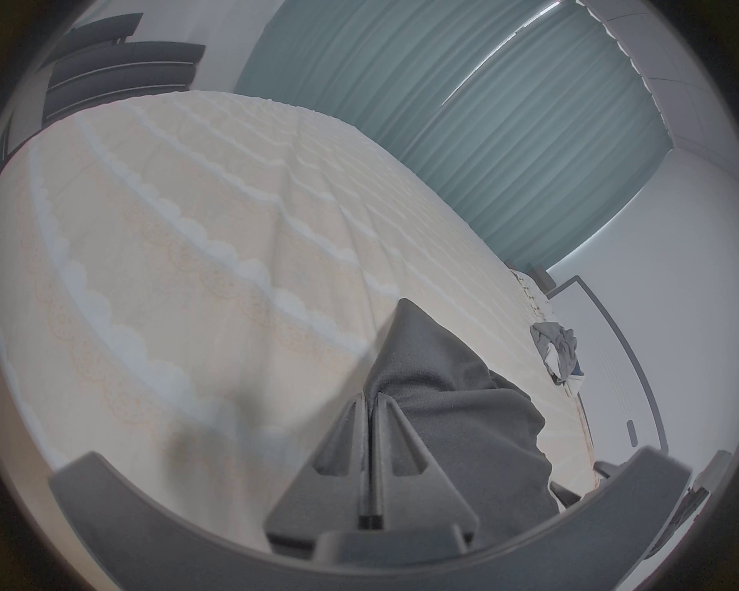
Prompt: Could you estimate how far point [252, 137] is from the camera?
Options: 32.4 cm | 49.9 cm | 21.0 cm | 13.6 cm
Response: 21.0 cm

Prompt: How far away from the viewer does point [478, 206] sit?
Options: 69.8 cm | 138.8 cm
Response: 138.8 cm

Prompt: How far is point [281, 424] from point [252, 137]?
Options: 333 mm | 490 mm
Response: 333 mm

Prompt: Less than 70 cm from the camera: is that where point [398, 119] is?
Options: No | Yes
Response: No

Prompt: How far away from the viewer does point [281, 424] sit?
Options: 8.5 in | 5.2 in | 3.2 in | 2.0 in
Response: 3.2 in

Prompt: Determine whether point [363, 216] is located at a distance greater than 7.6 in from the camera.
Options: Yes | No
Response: Yes

